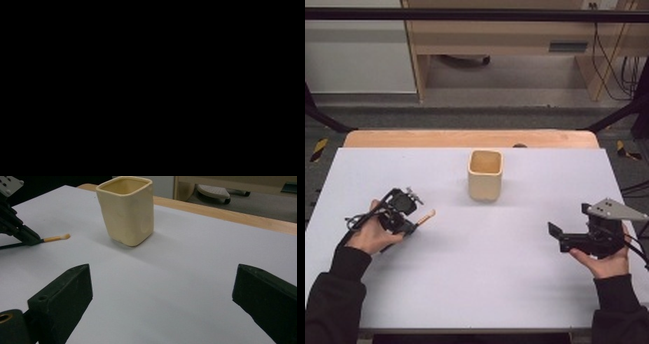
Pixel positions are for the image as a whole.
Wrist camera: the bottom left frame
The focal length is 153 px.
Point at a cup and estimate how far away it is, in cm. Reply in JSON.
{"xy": [127, 209], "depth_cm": 24.5}
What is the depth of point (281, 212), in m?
1.513
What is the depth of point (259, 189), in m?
1.140
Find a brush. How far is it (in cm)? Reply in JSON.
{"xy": [53, 239], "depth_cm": 34.0}
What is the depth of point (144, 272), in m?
0.260
